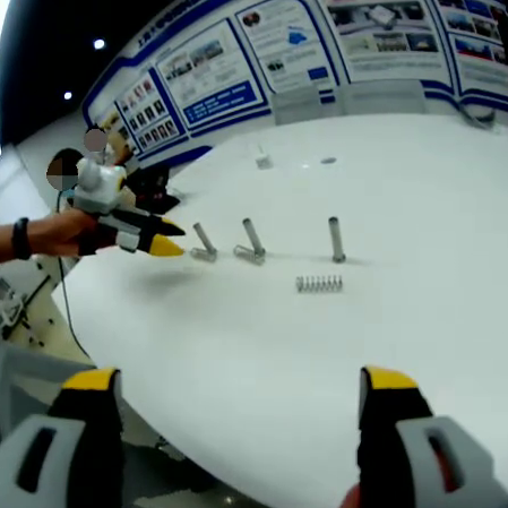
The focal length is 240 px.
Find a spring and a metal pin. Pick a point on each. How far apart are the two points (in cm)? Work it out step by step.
Spring: at (307, 284), depth ~ 25.9 cm
Metal pin: at (339, 257), depth ~ 26.7 cm
Gap in the image plane ~ 5.3 cm
Depth gap = 26.7 - 25.9 = 0.8 cm
Total distance = sqrt(gap in the image plane**2 + depth gap**2) = sqrt(5.3**2 + 0.8**2) = 5.4 cm
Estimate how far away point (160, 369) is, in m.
0.247
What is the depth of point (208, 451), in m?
0.157
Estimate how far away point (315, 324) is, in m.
0.223
